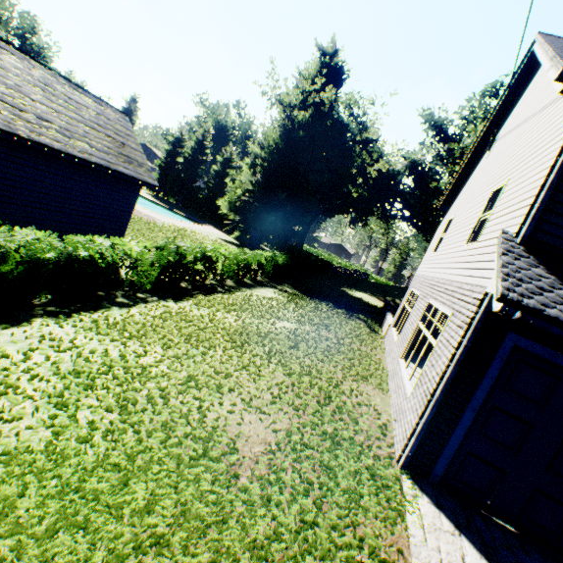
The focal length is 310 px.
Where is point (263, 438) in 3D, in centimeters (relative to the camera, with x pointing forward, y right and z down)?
(534, -29, 262)

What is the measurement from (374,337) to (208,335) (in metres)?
8.54

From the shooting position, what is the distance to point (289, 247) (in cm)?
4899

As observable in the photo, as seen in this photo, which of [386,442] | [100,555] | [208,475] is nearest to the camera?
[100,555]

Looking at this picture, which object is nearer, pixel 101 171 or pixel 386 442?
pixel 386 442

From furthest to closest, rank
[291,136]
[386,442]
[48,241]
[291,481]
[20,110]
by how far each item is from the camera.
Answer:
1. [291,136]
2. [20,110]
3. [48,241]
4. [386,442]
5. [291,481]

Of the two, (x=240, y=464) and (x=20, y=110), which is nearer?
(x=240, y=464)

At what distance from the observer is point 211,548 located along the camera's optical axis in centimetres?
344

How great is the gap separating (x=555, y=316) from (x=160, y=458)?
215 inches

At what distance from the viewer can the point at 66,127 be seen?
1020 cm

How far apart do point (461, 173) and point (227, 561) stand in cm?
1464

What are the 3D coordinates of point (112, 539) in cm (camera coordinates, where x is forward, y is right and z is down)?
(328, -167, 256)

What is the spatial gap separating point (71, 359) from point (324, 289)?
24389mm

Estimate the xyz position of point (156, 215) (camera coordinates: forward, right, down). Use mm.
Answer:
(31104, -12174, -6537)

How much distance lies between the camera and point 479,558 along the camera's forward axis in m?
4.35

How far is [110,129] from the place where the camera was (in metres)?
12.4

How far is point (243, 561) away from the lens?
341 centimetres

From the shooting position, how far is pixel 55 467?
12.7 feet

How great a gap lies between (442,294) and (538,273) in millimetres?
3471

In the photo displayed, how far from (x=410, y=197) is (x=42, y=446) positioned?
5665cm

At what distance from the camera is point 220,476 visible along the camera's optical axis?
4.38m

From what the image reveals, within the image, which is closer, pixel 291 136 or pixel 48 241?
pixel 48 241

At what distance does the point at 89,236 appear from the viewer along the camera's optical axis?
925 centimetres
